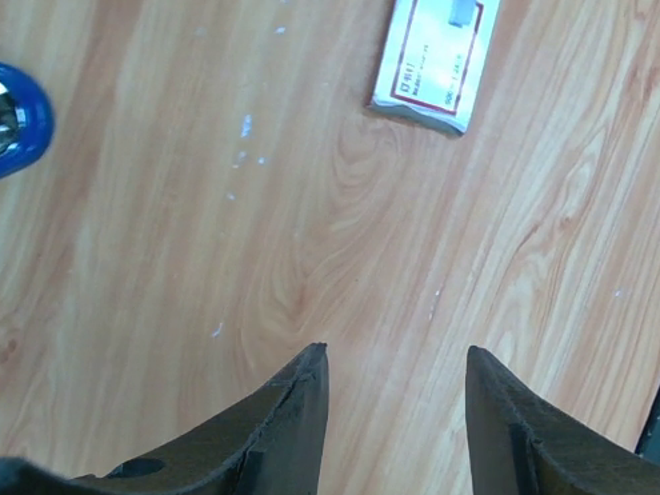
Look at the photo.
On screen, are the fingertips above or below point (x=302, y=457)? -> above
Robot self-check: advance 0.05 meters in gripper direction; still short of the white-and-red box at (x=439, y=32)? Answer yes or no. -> yes
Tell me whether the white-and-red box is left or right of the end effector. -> right
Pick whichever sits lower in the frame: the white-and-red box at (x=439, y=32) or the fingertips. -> the fingertips
